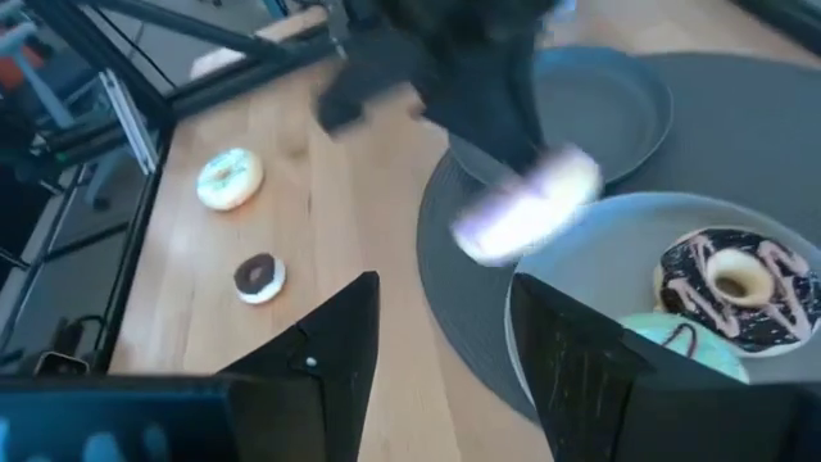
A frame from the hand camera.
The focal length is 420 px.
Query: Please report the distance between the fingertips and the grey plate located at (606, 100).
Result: Approximately 36.5 centimetres.
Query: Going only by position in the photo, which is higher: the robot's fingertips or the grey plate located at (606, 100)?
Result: In the photo, the grey plate located at (606, 100) appears higher than the robot's fingertips.
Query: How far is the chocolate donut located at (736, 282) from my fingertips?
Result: 23.2 centimetres in a straight line.
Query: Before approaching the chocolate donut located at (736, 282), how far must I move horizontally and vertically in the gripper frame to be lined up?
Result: It's 18.5 centimetres to the right and 6.0 centimetres down.
